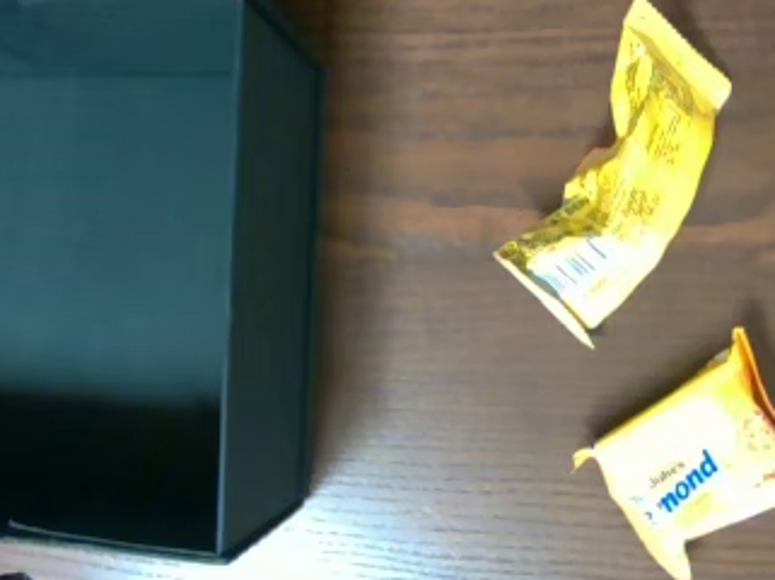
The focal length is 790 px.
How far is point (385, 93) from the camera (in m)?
0.313
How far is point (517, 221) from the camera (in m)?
0.306
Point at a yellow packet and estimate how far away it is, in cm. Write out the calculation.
Pixel: (592, 250)
Edges: (550, 308), (692, 50)
Apparent size = sqrt((692 - 550)^2 + (308 - 50)^2) = 294 px
Actual size ≈ 10.5 cm
Distance from the camera = focal length * actual size / apparent size = 790 * 10.5 / 294 = 28.2 cm
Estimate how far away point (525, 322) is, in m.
0.307
